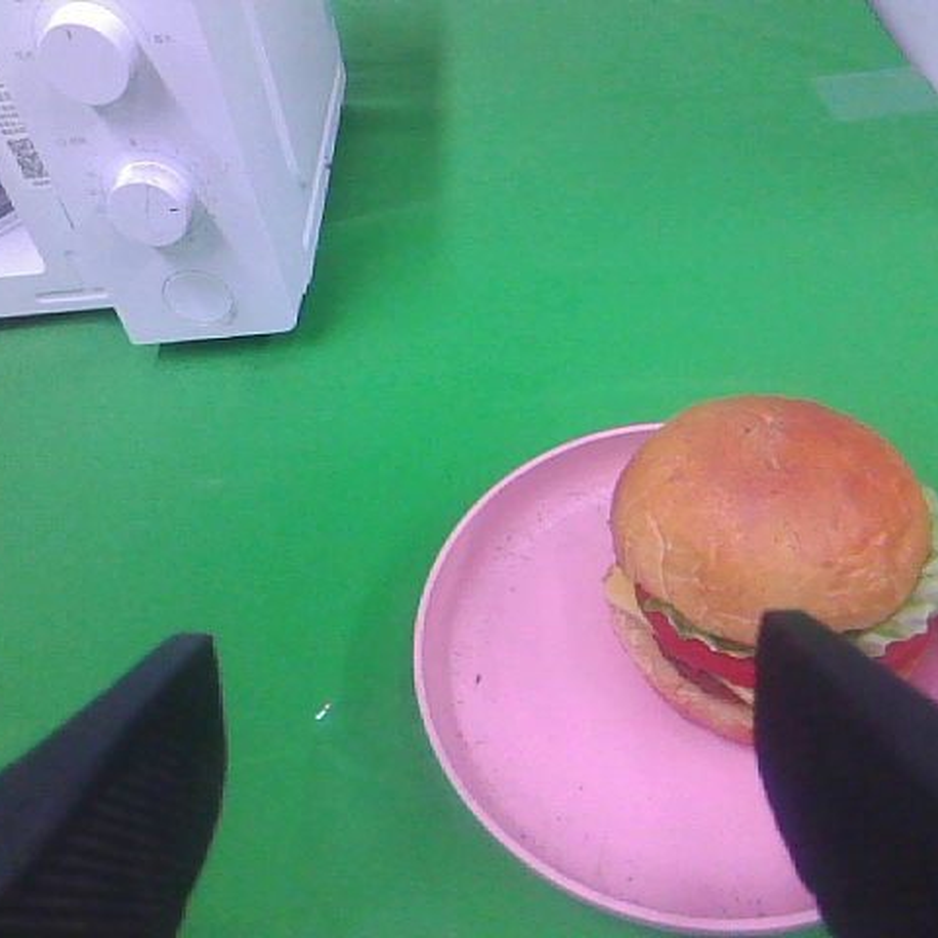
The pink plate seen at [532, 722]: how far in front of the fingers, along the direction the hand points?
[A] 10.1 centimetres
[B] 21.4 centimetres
B

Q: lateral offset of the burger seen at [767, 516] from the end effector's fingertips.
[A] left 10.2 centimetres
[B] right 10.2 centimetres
B

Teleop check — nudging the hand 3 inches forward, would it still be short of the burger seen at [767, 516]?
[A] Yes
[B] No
A

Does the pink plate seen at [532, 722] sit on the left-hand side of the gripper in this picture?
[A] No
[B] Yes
A

